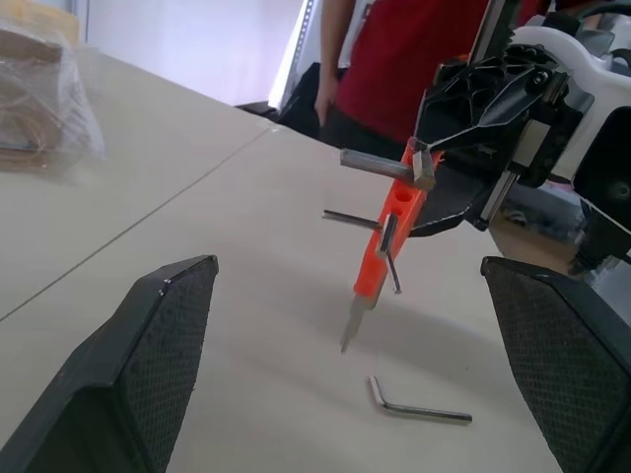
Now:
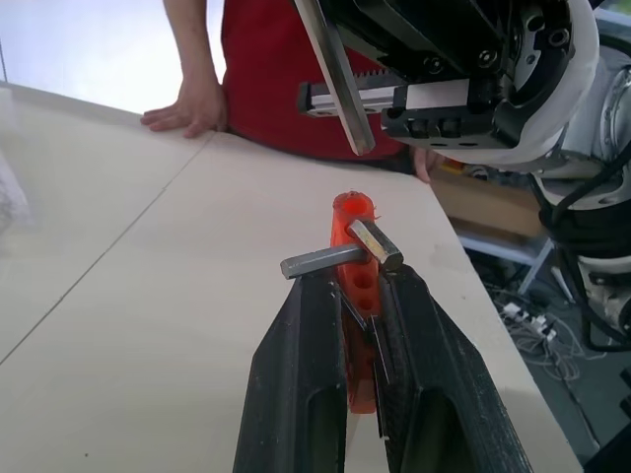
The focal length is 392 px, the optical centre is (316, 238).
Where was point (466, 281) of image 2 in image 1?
hidden
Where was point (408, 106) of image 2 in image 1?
moved
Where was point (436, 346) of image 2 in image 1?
on the gripper
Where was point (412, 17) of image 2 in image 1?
on the gripper
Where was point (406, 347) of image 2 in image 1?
on the gripper
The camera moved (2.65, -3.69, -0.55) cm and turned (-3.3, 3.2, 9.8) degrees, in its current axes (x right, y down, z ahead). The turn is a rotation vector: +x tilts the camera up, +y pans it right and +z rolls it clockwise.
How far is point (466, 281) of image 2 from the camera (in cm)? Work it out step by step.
In image 1: hidden, so can't triangulate
Depth ≈ 43.9 cm
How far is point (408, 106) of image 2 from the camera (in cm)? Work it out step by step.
In image 1: it moved, so can't triangulate
Depth ≈ 11.1 cm
